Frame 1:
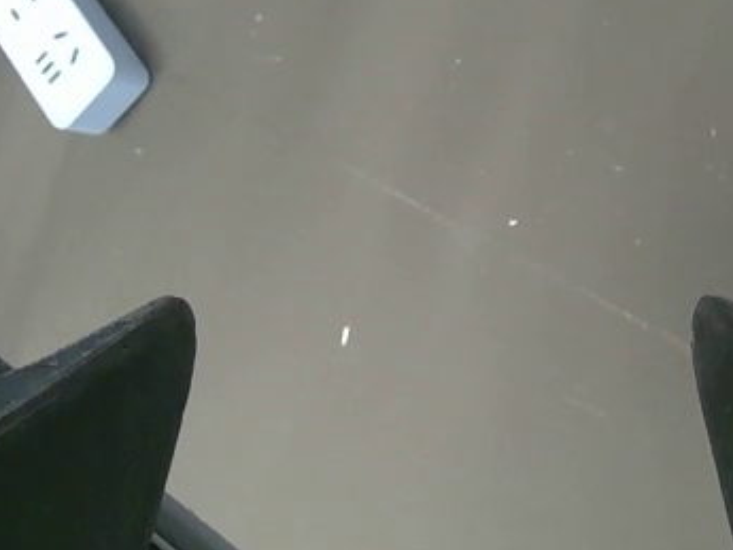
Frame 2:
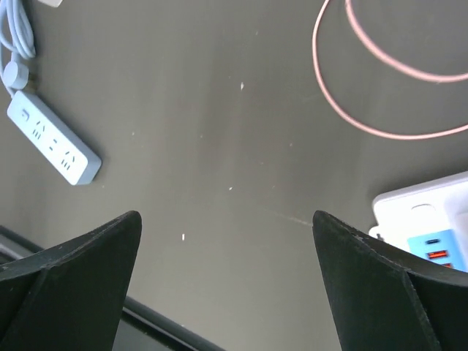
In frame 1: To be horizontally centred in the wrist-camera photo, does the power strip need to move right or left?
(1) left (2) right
2
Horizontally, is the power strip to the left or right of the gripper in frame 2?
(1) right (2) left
2
